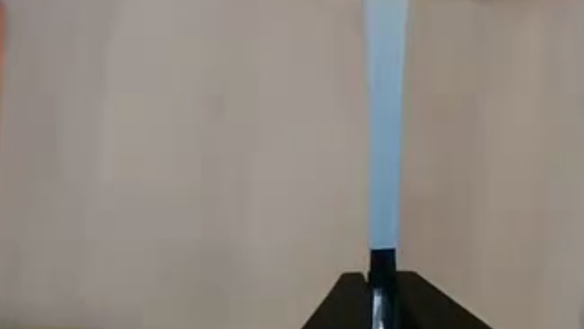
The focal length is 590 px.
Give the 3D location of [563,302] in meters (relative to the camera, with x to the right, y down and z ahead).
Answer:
(0.084, 0.043, 0.175)

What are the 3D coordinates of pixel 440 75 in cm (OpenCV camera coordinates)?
(4.7, -2.8, 18.5)

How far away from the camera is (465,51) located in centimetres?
18.5

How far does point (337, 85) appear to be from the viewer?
0.186 metres

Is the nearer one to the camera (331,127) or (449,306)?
(449,306)

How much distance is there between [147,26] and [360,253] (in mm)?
99

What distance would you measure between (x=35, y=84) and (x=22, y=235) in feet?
0.158

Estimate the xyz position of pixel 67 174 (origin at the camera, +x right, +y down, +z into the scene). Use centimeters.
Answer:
(-7.0, 0.3, 18.7)

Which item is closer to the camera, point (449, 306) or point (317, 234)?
point (449, 306)

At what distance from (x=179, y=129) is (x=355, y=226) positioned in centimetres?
6.3

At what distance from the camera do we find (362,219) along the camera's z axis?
0.181 m

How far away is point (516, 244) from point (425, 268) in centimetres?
2.9

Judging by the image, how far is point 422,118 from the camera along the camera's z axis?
0.183 metres

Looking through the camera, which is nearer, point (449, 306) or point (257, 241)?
point (449, 306)

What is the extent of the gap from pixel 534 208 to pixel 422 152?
0.129ft

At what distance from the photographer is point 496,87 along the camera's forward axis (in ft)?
0.602

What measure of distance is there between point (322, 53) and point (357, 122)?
0.080 ft

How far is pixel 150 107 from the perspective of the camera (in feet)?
0.616

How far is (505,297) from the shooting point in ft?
0.577

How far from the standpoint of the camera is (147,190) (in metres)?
0.185

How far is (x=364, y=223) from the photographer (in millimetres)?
181
